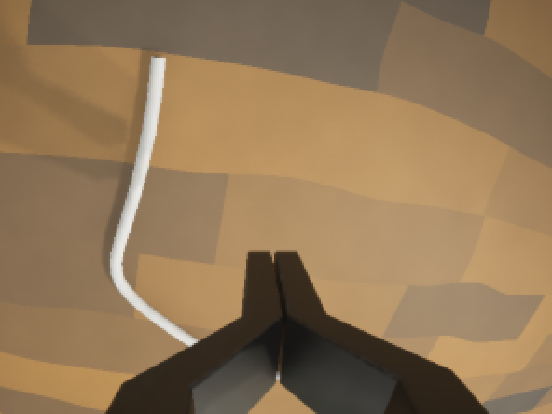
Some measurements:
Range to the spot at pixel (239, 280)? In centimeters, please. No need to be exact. roughly 15 cm
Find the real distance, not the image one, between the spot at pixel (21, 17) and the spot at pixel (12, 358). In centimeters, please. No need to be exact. roughly 18 cm
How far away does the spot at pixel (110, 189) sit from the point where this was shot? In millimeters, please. roughly 125 mm
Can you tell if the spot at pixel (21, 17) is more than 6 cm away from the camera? yes
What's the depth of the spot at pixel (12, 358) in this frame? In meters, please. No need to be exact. roughly 0.15 m
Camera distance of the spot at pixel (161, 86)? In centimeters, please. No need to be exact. roughly 11 cm
